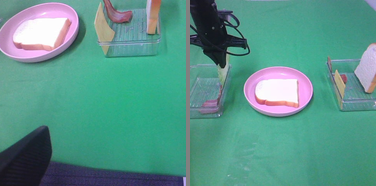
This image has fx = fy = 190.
How far apart are the fingertips and the bright green cloth at column 123, row 108?
9.8 inches

